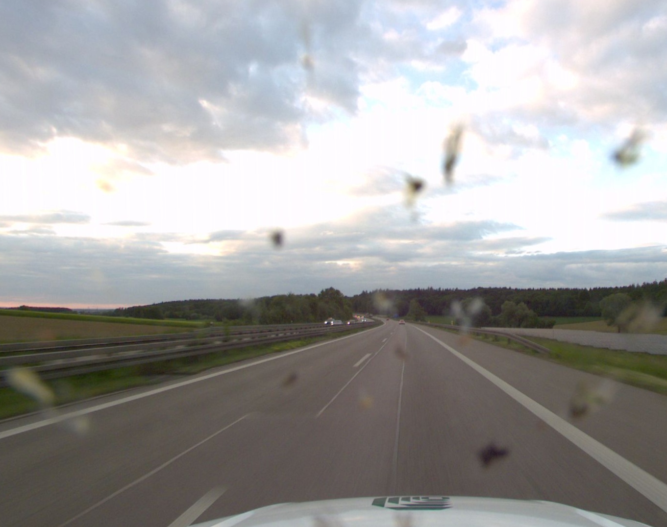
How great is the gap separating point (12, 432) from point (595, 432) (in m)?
8.00

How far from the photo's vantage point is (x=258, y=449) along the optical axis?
18.4 ft

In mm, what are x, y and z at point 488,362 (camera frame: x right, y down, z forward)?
(5340, 3308, 15381)

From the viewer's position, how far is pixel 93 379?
12.1m

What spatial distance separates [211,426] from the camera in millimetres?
6951

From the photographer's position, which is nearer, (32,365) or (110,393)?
(110,393)

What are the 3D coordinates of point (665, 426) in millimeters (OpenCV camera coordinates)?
(4478, 2149, 5617)

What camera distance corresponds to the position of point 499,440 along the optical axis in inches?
214

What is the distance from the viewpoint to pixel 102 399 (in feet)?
32.9

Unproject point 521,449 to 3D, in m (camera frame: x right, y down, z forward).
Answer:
(2.16, 2.10, 5.00)

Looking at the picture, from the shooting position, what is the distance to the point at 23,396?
9892 mm

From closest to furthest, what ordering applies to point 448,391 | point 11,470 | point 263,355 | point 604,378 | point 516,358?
1. point 11,470
2. point 448,391
3. point 604,378
4. point 516,358
5. point 263,355

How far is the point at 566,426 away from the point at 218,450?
4503mm

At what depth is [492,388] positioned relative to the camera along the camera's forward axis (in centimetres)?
955

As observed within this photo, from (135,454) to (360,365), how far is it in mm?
10489

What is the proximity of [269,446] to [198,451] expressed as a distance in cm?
80

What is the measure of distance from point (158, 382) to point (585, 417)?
10.8m

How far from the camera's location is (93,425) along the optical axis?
7544 mm

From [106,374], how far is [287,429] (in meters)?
7.83

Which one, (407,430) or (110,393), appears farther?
(110,393)

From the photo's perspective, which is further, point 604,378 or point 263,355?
point 263,355

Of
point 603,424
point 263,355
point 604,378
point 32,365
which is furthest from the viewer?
point 263,355

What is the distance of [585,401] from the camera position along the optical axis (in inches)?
301
